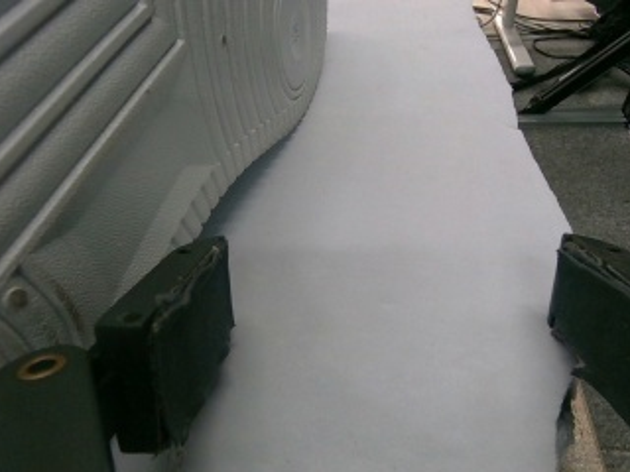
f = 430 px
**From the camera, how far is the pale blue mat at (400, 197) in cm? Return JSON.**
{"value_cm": 13.7}

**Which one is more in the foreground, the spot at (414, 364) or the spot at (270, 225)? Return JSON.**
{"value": "spot at (414, 364)"}

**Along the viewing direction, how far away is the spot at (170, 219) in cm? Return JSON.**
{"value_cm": 10.2}

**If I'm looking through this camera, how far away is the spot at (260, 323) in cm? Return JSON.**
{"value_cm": 11.3}

